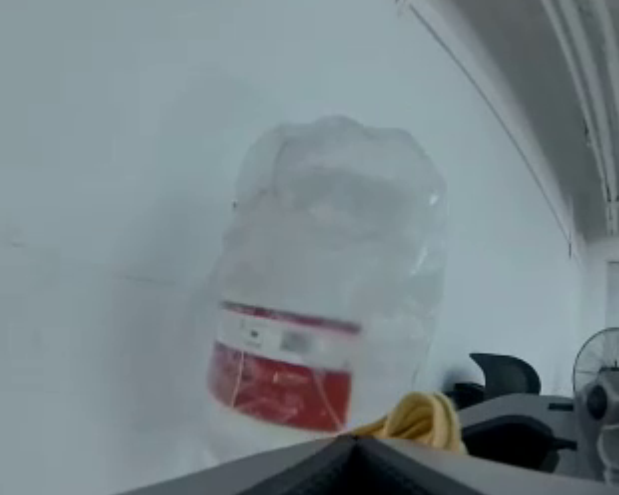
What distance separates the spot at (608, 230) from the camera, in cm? 255 cm
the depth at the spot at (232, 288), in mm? 263 mm
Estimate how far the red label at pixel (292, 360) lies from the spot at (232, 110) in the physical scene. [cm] 39 cm
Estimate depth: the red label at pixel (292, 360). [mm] 221 mm
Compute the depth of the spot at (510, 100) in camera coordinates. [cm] 124 cm
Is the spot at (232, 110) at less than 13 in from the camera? no
